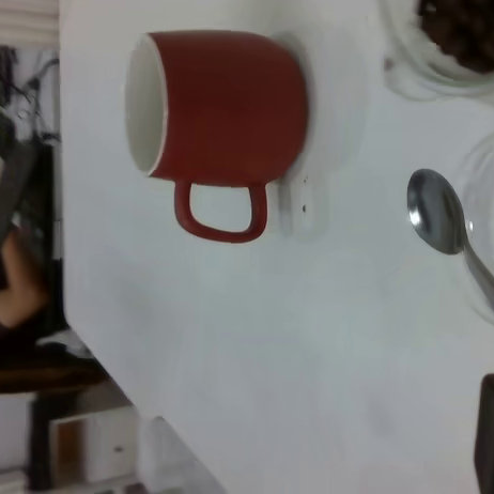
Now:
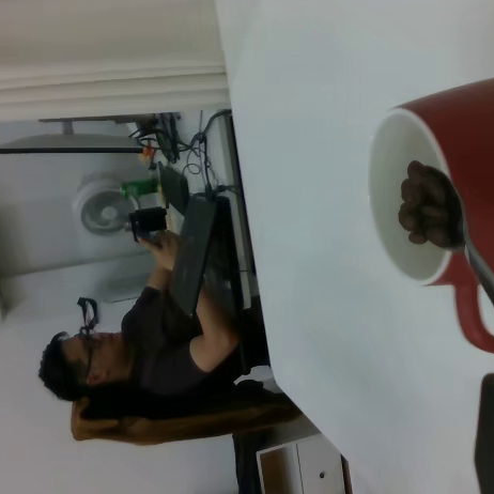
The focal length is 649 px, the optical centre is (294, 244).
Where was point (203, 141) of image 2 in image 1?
[36, 88]
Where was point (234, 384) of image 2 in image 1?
[36, 344]
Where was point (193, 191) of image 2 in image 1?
[18, 137]
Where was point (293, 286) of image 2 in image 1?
[92, 222]
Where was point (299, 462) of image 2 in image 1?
[97, 435]
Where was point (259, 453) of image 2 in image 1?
[55, 423]
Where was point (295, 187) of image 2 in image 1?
[104, 127]
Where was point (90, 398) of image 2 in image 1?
out of view
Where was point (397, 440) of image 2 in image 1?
[155, 353]
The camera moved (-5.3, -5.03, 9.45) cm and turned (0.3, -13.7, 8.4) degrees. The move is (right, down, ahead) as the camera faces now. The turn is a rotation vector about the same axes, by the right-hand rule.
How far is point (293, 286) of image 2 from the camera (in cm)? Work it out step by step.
Same point in image 1: (92, 222)
Lens distortion: small
Corrected for the turn = (92, 222) rotated by (-0.3, 13.7, -8.4) degrees = (252, 244)
Parallax in y = 244 - 286 = -42 px
Pixels from centre = 244 - 244 = 0 px
Depth = (focal length * move down - pixels from centre * move ahead) / parallax = (649 * (-5.03) - 0 * 9.45) / (-42) = (-3264.47 - 0) / (-42) = -3264.47 / (-42) = 77.7 cm
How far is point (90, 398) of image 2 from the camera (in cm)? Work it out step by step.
Same point in image 1: out of view, so can't triangulate
Depth ~ 210.1 cm
